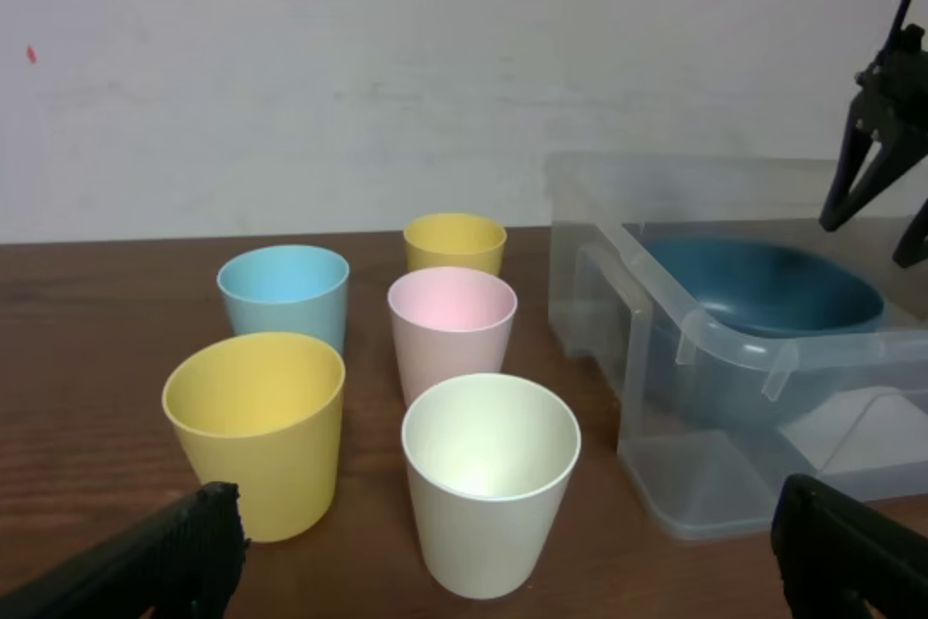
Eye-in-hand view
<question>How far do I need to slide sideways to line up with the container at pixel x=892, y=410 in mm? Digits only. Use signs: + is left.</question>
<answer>-194</answer>
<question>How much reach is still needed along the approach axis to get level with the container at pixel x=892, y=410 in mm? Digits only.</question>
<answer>151</answer>
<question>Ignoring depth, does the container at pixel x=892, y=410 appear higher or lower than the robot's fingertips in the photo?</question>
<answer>higher</answer>
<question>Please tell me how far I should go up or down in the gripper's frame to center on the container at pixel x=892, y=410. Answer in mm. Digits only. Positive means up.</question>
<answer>-90</answer>
